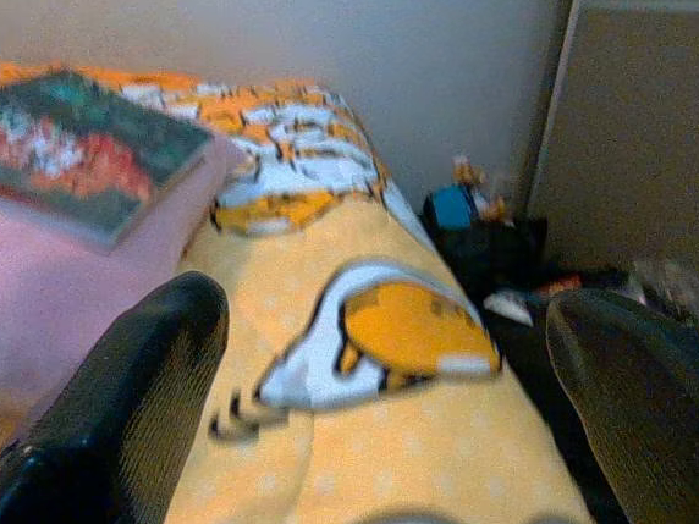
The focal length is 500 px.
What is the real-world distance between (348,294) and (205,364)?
290mm

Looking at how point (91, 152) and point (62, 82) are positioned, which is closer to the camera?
point (91, 152)

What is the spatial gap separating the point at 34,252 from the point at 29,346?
0.052 m

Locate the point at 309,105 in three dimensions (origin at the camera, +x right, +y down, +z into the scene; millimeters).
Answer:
(-79, -312, 995)

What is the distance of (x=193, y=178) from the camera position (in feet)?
1.303

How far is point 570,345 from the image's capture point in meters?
0.095

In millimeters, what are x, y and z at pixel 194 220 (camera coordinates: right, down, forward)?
(-124, -32, 399)

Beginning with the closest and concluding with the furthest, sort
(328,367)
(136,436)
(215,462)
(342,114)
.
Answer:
(136,436) → (215,462) → (328,367) → (342,114)

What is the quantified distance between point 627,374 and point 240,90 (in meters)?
1.156

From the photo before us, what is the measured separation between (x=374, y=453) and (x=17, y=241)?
217mm

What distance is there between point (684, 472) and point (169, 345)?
0.074m

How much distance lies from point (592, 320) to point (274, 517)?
20.2cm

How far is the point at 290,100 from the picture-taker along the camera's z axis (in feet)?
3.400

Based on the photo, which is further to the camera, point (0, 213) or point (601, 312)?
point (0, 213)

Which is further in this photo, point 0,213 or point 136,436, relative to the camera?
point 0,213

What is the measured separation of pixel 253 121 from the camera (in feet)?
2.873

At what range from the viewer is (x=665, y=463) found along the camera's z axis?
0.070m

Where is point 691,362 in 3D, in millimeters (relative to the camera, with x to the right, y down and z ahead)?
(47, 14, 68)

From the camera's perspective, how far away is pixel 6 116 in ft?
1.079

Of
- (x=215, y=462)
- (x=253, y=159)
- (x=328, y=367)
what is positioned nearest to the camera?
(x=215, y=462)

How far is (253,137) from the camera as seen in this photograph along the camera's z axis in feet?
2.569

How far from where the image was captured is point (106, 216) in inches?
11.65

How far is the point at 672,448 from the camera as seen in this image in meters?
0.068
